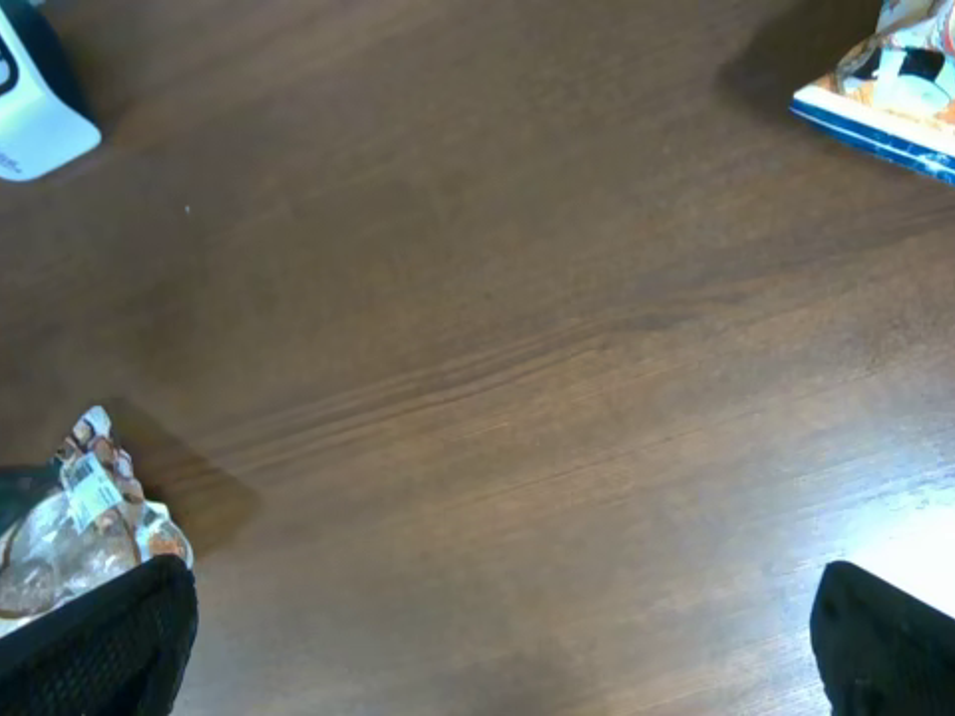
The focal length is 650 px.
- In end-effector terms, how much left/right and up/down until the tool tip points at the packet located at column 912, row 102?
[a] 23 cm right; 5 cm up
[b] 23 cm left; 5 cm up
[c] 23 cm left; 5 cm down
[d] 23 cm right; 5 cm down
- a
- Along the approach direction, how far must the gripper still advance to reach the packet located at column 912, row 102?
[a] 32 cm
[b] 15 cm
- a
